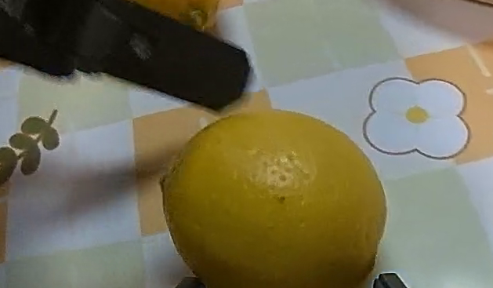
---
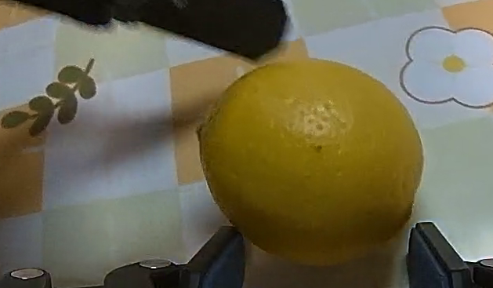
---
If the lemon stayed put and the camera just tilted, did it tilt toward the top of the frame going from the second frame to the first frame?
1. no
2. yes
2
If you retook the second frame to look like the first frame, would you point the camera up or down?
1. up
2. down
1
